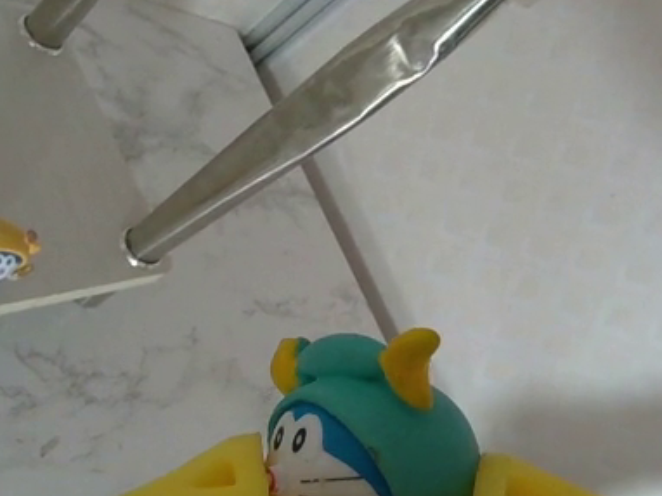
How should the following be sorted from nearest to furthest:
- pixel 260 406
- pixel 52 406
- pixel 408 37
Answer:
pixel 408 37, pixel 52 406, pixel 260 406

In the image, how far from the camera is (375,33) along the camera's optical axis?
0.333 m

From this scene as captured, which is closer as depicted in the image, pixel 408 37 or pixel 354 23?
pixel 408 37

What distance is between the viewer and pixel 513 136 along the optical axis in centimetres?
72.2

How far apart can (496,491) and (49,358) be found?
40.3 centimetres

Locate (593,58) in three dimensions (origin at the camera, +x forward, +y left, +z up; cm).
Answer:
(67.4, -26.4, 19.1)

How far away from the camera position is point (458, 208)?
76.1cm

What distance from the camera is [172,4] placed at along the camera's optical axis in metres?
0.735

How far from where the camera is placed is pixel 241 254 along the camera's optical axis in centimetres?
62.9

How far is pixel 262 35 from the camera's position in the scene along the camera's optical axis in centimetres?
84.6

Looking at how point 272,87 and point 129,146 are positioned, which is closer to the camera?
point 129,146

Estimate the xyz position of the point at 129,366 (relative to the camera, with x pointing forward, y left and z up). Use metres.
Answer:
(0.471, 0.138, -0.082)

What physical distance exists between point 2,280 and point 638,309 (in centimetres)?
57.5

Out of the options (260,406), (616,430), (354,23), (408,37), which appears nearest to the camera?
(408,37)

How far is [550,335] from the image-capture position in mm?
718

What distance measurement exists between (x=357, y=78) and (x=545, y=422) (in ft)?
1.712

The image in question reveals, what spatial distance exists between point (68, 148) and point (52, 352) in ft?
0.421

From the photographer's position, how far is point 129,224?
1.451ft

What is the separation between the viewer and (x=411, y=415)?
91mm

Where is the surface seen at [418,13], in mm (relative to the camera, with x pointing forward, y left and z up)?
(322, -41, 110)

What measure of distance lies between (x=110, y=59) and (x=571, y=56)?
0.445 meters

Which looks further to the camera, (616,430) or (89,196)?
(616,430)

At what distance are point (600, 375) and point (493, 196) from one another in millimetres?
222
